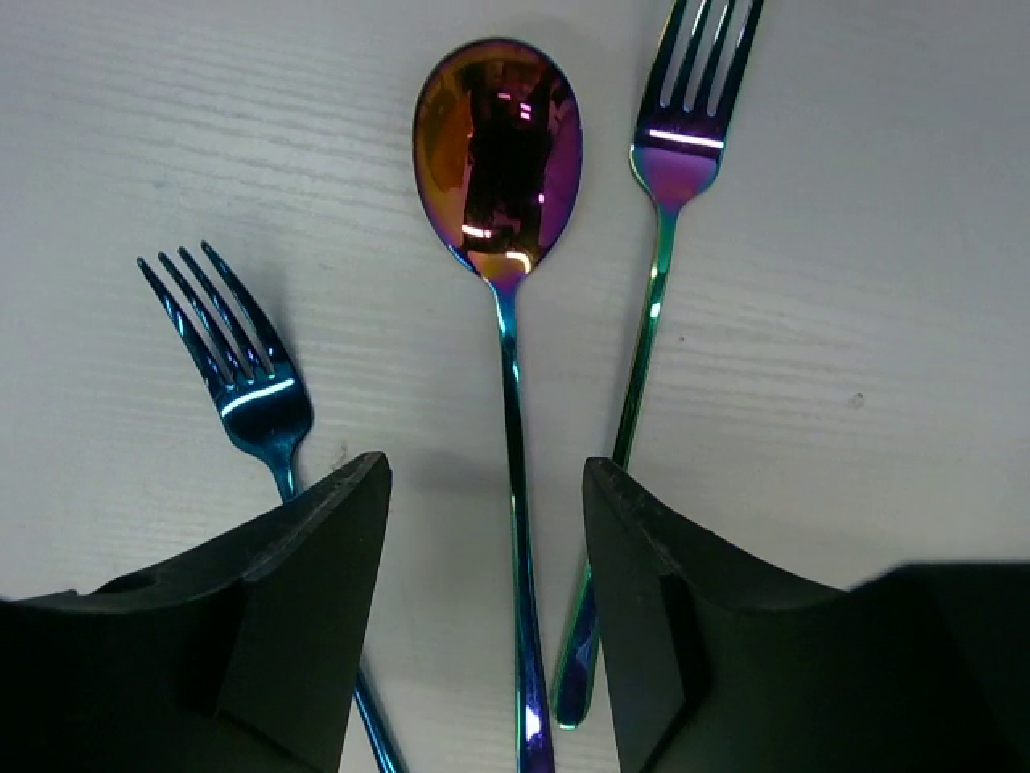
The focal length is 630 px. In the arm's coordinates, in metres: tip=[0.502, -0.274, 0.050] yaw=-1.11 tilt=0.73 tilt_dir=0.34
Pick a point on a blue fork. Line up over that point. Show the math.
Blue fork: at (263, 403)
Where the gripper would land: (480, 448)
Gap right in the image ≈ -0.056 m
Gap up in the image ≈ 0.012 m
Image right, in the arm's axes = (cos(yaw), sin(yaw)) = (cos(-1.11), sin(-1.11)) = (0.445, -0.896)
Image up, in the arm's axes = (-sin(yaw), cos(yaw)) = (0.896, 0.445)
Move = gap right * image right + gap up * image up = -0.056 * (0.445, -0.896) + 0.012 * (0.896, 0.445) = (-0.014, 0.056) m
Goal = tip + move = (0.502, -0.274) + (-0.014, 0.056) = (0.488, -0.218) m
Length of the move = sqrt((-0.014)^2 + 0.056^2) = 0.058 m
Lined up to begin with (within 0.02 m)? 0.058 >= 0.02, so no
